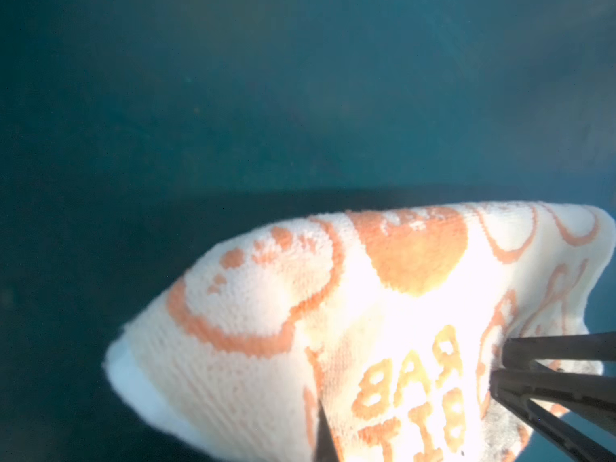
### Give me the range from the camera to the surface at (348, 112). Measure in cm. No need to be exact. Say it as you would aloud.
Ten centimetres

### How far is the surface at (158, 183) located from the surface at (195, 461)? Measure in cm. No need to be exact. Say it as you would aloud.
Eight centimetres

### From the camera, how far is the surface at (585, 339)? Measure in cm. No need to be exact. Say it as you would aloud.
Twelve centimetres

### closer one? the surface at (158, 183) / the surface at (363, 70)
The surface at (158, 183)

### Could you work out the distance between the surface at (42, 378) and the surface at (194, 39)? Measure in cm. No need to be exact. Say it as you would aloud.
Nine centimetres

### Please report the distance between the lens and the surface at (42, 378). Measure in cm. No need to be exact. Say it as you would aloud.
Six centimetres

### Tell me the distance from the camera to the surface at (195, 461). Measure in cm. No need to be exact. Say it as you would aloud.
Eight centimetres

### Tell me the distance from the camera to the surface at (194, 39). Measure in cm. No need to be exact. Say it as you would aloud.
Seven centimetres

